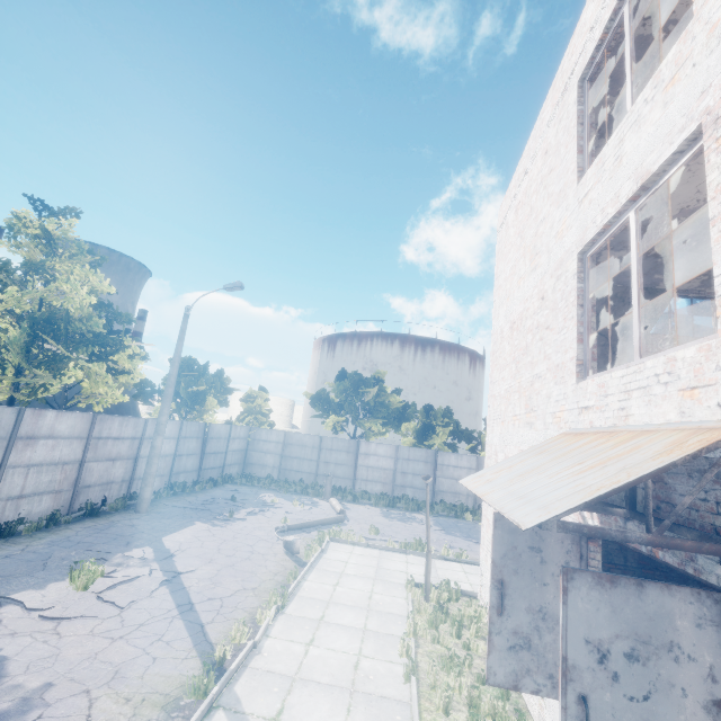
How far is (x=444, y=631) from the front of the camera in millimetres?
7754

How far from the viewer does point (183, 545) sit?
11695mm

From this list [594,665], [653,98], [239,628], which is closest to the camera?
[594,665]

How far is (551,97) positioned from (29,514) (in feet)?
62.8

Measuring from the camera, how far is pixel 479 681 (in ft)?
21.6

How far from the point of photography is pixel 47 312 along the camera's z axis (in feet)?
42.1

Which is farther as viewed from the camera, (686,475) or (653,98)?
(653,98)

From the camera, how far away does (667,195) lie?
492cm

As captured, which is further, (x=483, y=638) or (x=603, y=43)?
(x=483, y=638)

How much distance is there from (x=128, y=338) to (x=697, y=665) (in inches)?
1014

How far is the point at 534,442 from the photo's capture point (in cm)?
712

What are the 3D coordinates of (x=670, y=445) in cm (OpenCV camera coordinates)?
(252, 69, 292)

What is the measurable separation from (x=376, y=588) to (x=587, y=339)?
8819 millimetres

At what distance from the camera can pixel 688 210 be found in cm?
514

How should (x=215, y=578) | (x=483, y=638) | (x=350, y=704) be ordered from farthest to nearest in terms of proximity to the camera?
(x=215, y=578) > (x=483, y=638) > (x=350, y=704)

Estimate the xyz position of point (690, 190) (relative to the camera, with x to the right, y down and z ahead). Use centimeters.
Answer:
(438, -225, 479)

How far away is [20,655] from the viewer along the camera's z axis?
595 centimetres

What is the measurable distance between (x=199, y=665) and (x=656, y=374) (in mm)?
8192

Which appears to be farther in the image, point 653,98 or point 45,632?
point 45,632

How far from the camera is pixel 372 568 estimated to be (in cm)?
1180

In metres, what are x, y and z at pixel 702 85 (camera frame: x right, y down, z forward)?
(3.38, -2.72, 3.56)

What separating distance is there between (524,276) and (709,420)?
21.1 ft

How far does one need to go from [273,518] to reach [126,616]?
363 inches
